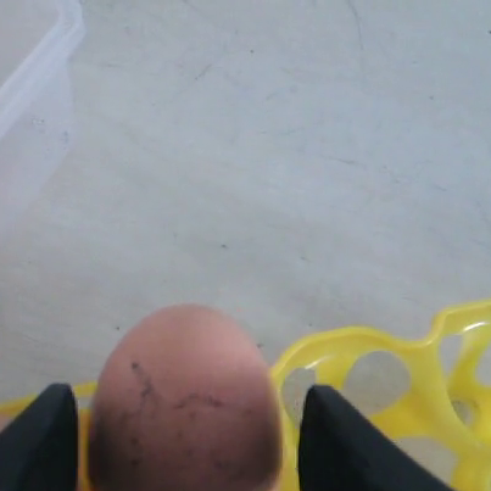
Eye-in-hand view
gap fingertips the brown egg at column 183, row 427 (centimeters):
2.2
